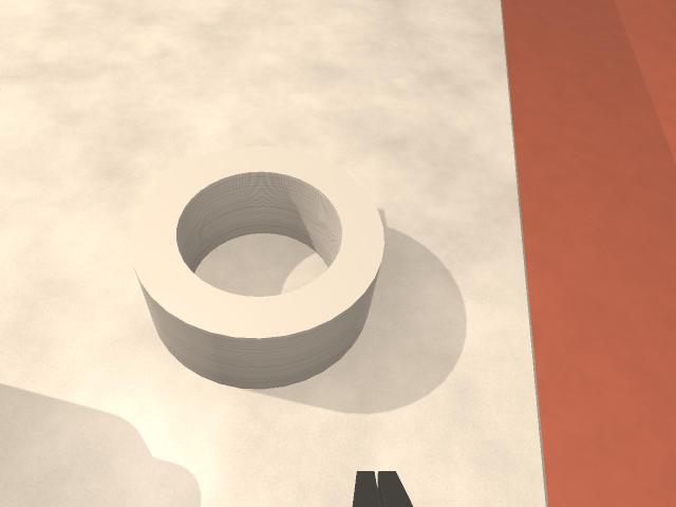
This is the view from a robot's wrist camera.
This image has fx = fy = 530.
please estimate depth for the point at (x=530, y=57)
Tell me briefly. Depth: 166.3cm.
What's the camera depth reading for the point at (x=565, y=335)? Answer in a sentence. The camera is 103.2cm from the point at (x=565, y=335).
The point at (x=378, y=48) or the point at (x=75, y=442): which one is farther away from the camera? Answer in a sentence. It's the point at (x=378, y=48).
